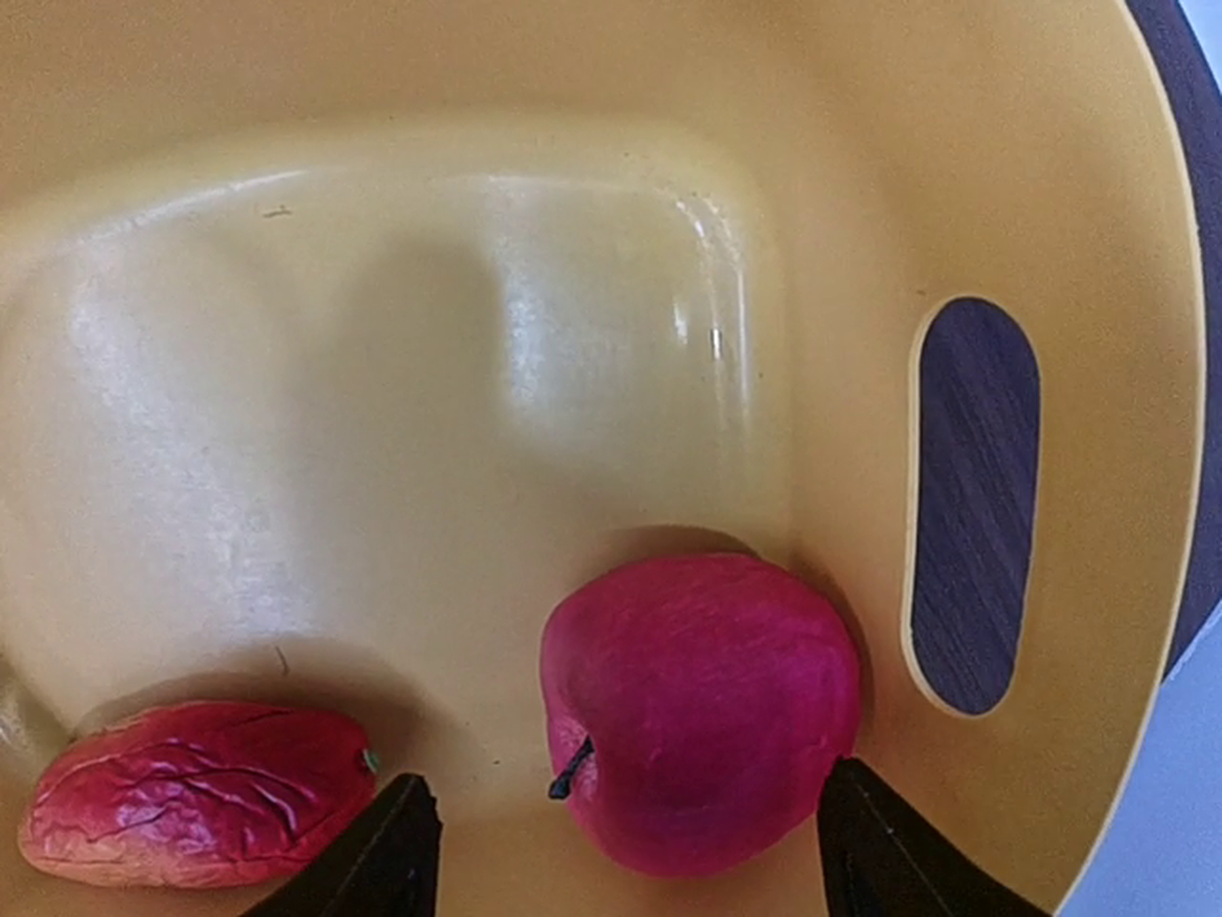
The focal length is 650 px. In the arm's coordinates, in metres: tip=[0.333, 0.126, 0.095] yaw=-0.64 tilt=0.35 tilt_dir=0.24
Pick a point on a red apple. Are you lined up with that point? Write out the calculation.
Red apple: pixel (699, 709)
Spot straight below the gripper: (601, 726)
Offset right in the image ≈ 0.018 m
Offset up in the image ≈ 0.005 m
Image right, in the arm's axes = (cos(yaw), sin(yaw)) = (cos(-0.64), sin(-0.64)) = (0.802, -0.597)
Image up, in the arm's axes = (-sin(yaw), cos(yaw)) = (0.597, 0.802)
Move = offset right · image right + offset up · image up = 0.018 · (0.802, -0.597) + 0.005 · (0.597, 0.802) = (0.017, -0.007) m
New position = tip + move = (0.333, 0.126) + (0.017, -0.007) = (0.350, 0.119) m
Length of the move = √(0.017² + (-0.007)²) = 0.018 m
Lined up (within 0.02 m)? 0.018 < 0.02, so yes
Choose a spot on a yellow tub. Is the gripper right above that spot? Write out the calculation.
Yellow tub: pixel (480, 344)
Spot straight below the gripper: (601, 726)
Offset right in the image ≈ -0.018 m
Offset up in the image ≈ 0.073 m
Image right, in the arm's axes = (cos(yaw), sin(yaw)) = (cos(-0.64), sin(-0.64)) = (0.802, -0.597)
Image up, in the arm's axes = (-sin(yaw), cos(yaw)) = (0.597, 0.802)
Move = offset right · image right + offset up · image up = -0.018 · (0.802, -0.597) + 0.073 · (0.597, 0.802) = (0.029, 0.069) m
New position = tip + move = (0.333, 0.126) + (0.029, 0.069) = (0.362, 0.195) m
Length of the move = √(0.029² + 0.069²) = 0.075 m
Lined up (within 0.02 m)? 0.075 ≥ 0.02, so no
